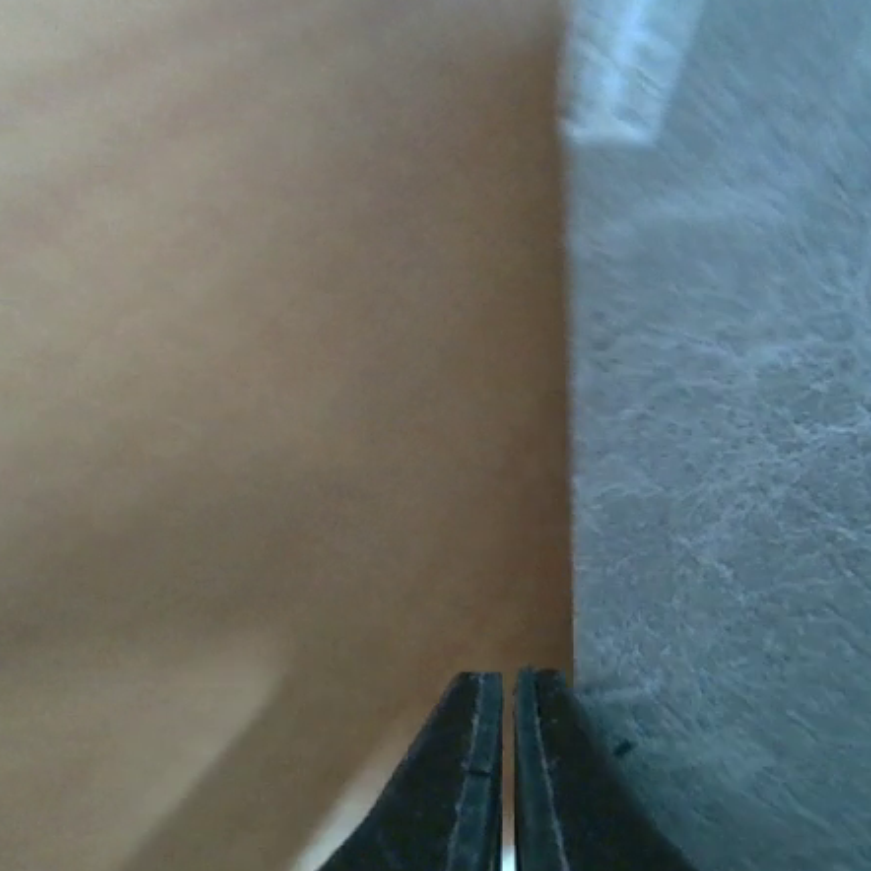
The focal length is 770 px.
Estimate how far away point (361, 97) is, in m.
0.12
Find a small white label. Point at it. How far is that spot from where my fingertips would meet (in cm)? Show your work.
Where the fingertips would meet: at (506, 720), depth ≈ 9.5 cm
Small white label: at (635, 10), depth ≈ 14.1 cm
Ahead = object depth - fingertip depth = 14.1 - 9.5 = 4.6 cm
Right of the fingertips ≈ 2.4 cm
Down from the fingertips ≈ -11.3 cm
Straight-line distance = √(ahead² + right² + down²) = √(4.6² + 2.4² + (-11.3)²) = 12.4 cm
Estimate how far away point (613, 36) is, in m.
0.14
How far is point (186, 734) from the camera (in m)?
0.09
